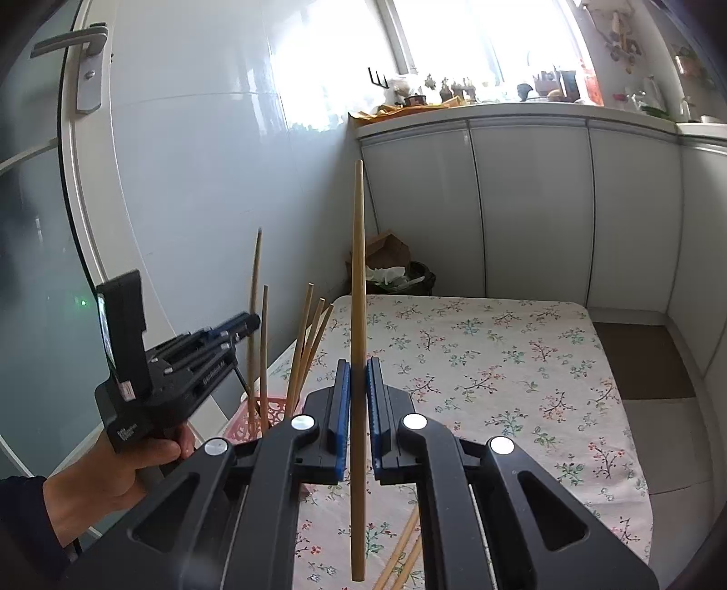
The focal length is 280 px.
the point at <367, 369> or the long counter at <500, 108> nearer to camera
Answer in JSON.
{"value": "point at <367, 369>"}
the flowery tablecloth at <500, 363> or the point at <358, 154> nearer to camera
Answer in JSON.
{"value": "flowery tablecloth at <500, 363>"}
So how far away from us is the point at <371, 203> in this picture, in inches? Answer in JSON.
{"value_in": 39.5}
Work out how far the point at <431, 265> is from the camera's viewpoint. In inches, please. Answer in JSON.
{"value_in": 39.6}
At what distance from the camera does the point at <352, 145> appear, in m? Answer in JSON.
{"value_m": 0.880}
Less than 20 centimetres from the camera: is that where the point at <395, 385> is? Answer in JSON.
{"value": false}
